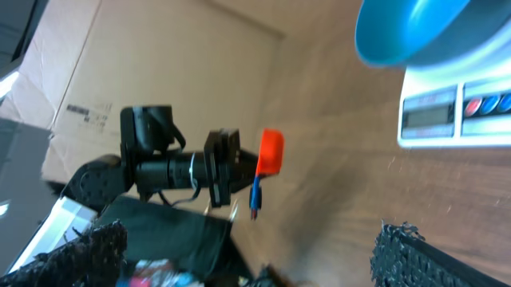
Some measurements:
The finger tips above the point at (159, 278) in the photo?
Yes.

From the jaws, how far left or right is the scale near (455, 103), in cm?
21.2 cm to the right.

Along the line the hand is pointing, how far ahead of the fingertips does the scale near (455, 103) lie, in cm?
Approximately 19.3 cm.

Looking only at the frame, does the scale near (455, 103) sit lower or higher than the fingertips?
Higher.

